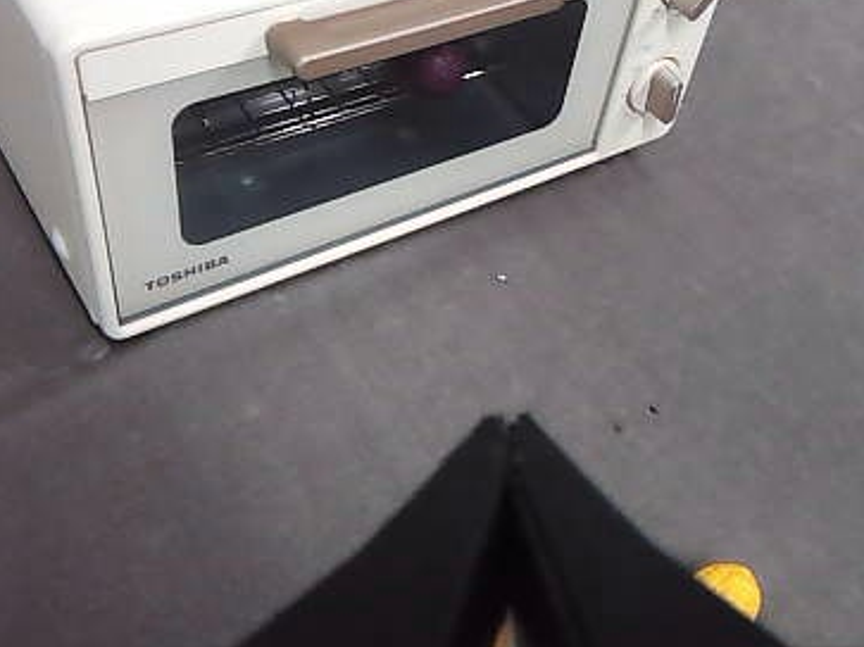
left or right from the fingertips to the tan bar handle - left
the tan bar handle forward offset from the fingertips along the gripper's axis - 34.5cm
